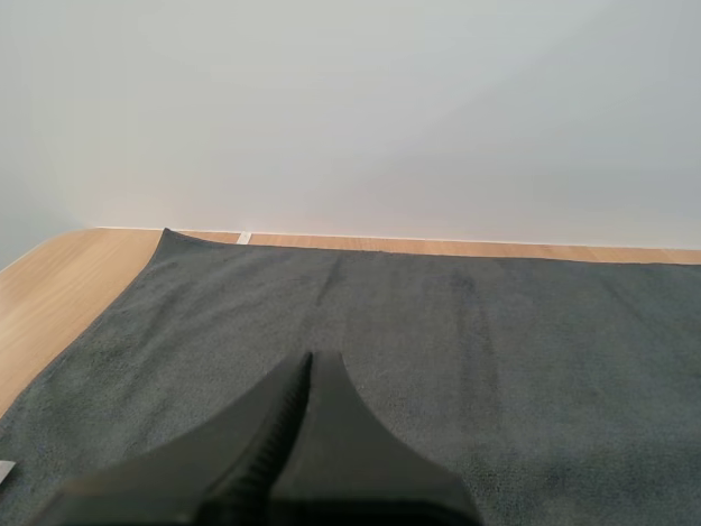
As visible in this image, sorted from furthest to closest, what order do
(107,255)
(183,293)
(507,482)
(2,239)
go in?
(2,239) > (107,255) > (183,293) > (507,482)

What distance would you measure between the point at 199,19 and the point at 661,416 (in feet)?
1.573

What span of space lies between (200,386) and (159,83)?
11.70 inches

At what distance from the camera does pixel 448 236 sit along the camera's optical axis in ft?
1.617

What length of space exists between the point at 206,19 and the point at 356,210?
0.230m

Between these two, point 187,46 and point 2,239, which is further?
point 2,239

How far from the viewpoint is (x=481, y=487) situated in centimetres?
23.7

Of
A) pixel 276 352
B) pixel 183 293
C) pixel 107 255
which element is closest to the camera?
pixel 276 352

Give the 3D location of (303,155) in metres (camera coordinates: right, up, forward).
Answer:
(-0.049, 0.112, 0.453)

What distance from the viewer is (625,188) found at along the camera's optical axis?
45.0 centimetres

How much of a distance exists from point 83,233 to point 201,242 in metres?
0.148

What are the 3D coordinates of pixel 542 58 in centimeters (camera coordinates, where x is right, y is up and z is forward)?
(17.5, 18.6, 38.9)

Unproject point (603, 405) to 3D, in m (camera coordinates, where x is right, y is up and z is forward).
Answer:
(0.169, -0.095, 0.288)

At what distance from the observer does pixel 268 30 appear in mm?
392

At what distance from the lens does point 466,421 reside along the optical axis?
0.274 metres

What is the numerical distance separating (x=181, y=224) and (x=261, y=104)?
17.4cm

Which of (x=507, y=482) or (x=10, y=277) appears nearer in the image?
(x=507, y=482)

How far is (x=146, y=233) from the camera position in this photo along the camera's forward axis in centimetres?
50.1

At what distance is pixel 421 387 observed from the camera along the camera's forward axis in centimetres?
29.9

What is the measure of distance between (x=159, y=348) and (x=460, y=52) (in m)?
0.358

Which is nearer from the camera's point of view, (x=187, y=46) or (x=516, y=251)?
(x=187, y=46)

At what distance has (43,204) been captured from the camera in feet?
1.649

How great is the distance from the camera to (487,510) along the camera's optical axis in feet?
0.744
